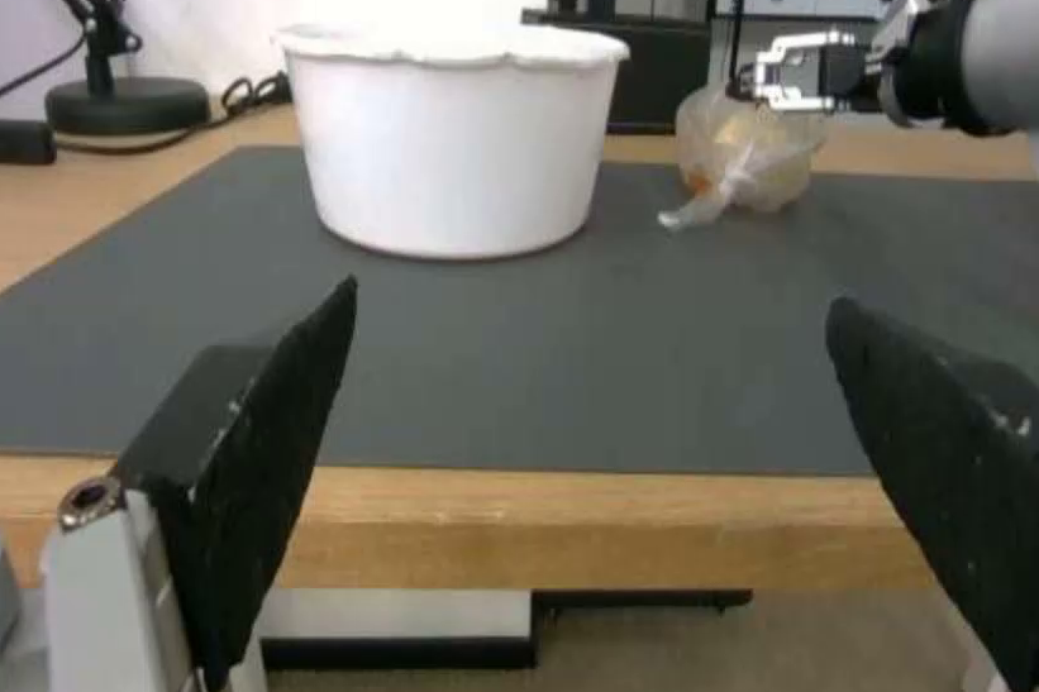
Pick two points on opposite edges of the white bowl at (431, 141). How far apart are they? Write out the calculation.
Real span: about 18.7 cm
Opposite edges: (303, 141), (601, 141)
Span in pixels = 601 - 303 = 298 px
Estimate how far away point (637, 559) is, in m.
0.22
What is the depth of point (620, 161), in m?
0.60
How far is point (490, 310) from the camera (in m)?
0.34
